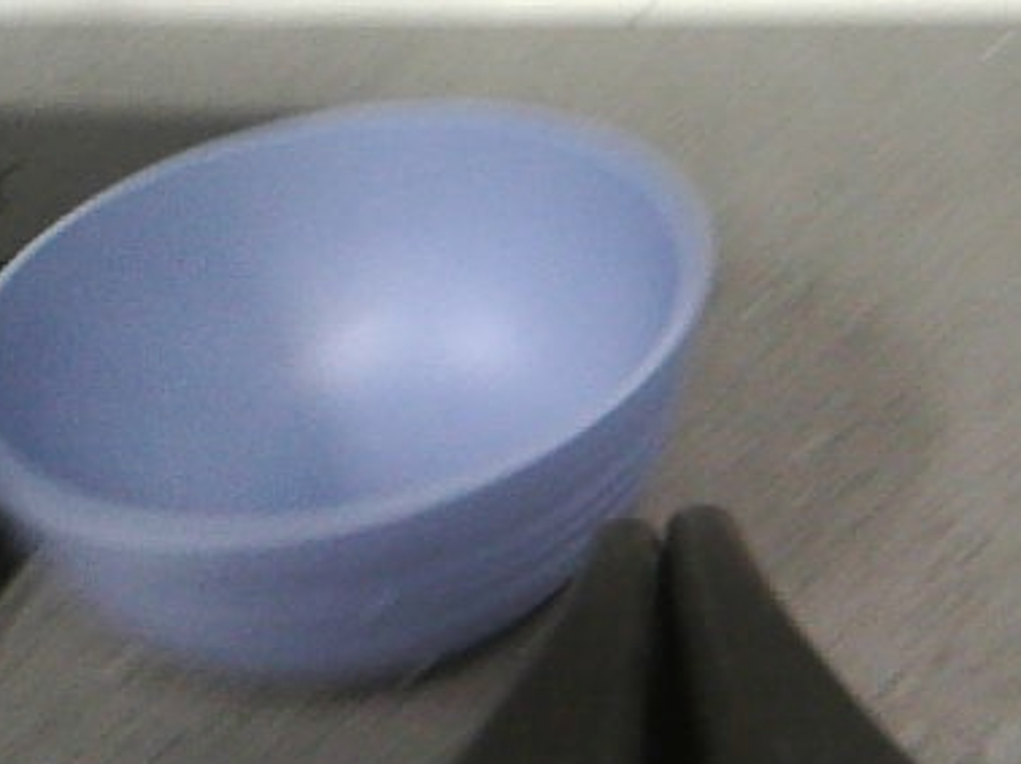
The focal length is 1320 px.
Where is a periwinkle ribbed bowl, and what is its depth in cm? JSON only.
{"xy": [317, 395], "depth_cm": 33.6}
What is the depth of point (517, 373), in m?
0.337
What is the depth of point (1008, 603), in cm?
29.0
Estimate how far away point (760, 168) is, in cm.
45.7
